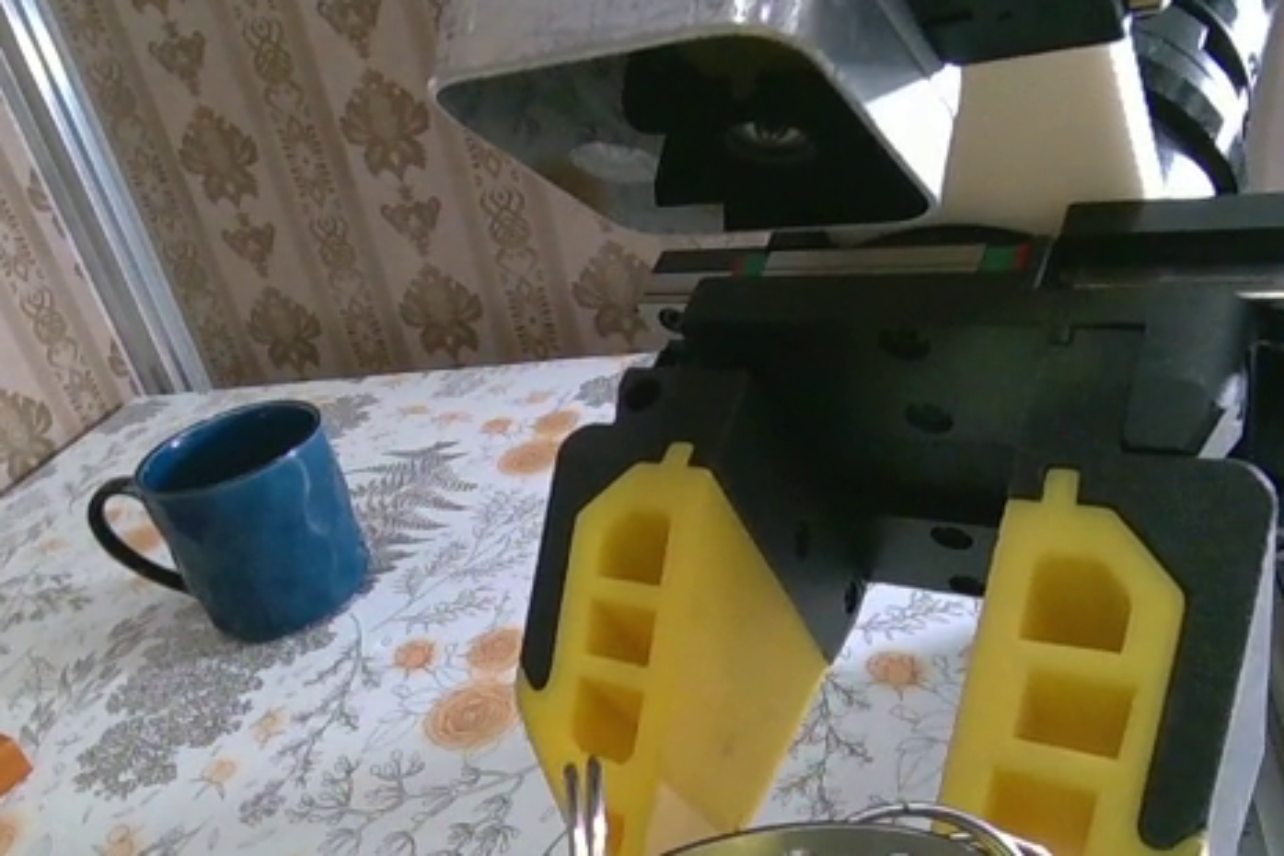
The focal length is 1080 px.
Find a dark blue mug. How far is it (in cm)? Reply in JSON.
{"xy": [247, 503], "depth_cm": 46.3}
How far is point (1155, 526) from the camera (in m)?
0.113
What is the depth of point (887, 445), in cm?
15.6
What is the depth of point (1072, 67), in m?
0.111
